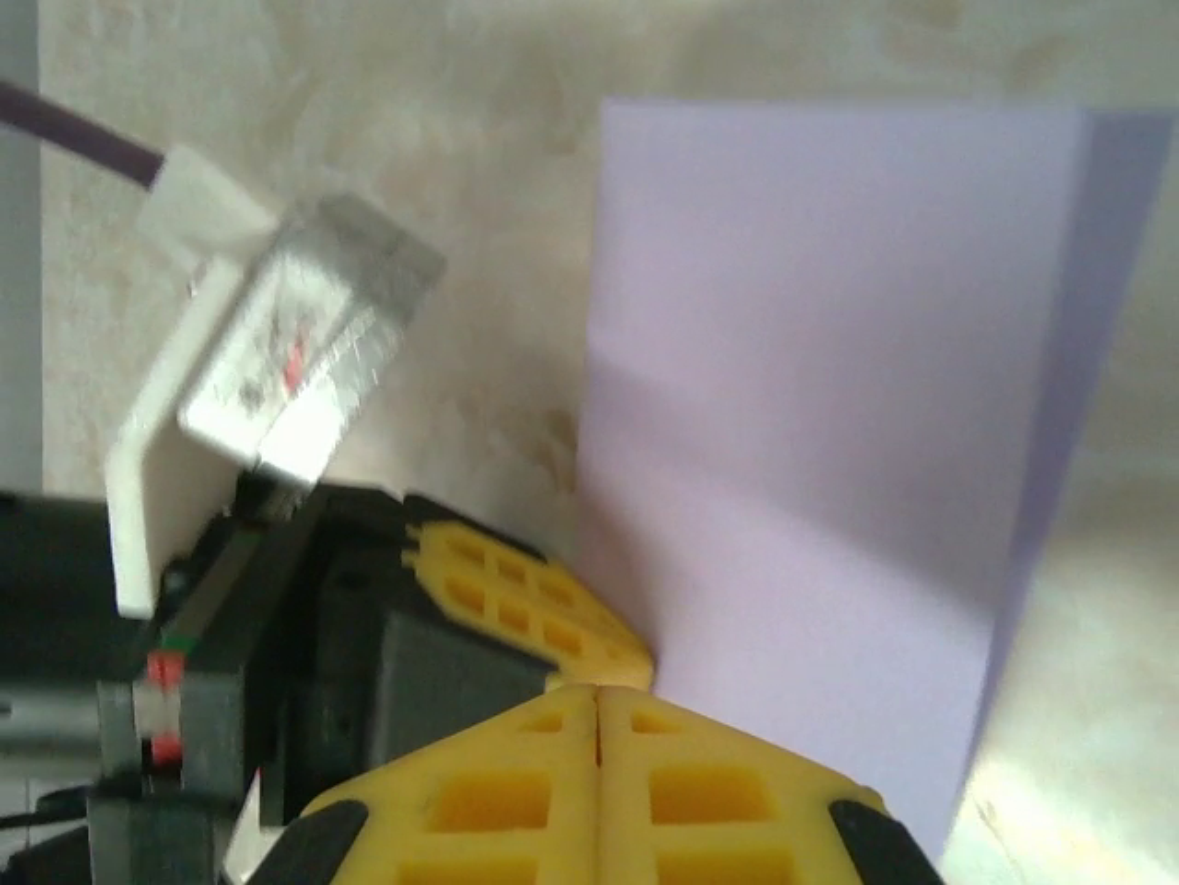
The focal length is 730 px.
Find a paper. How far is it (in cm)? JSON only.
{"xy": [853, 308], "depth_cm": 13.7}
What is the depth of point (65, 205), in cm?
45.3
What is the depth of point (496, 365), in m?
0.20
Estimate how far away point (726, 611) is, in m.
0.16
